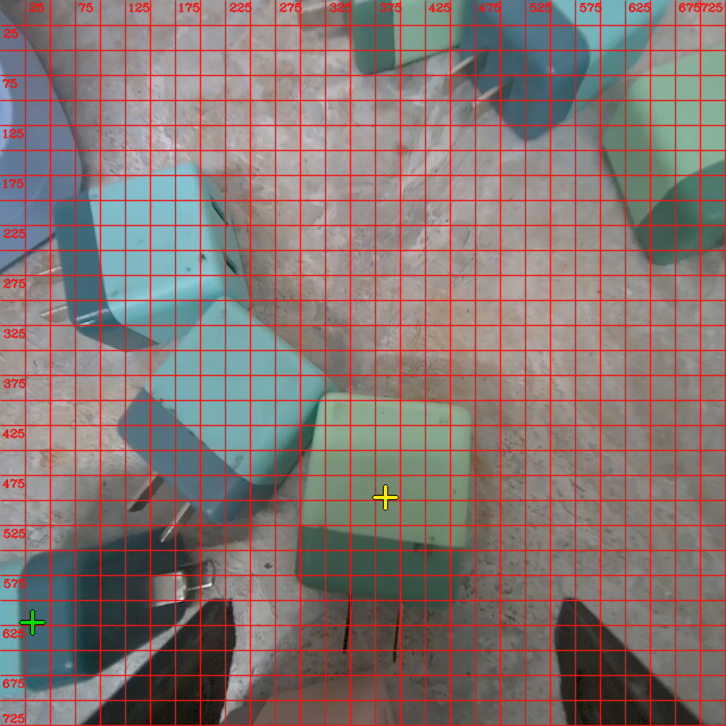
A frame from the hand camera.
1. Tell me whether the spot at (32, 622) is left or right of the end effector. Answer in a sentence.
The spot at (32, 622) lies to the gripper's left.
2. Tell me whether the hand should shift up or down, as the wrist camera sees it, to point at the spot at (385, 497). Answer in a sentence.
In this camera frame, the fingers aim at the spot at (385, 497) once they move up.
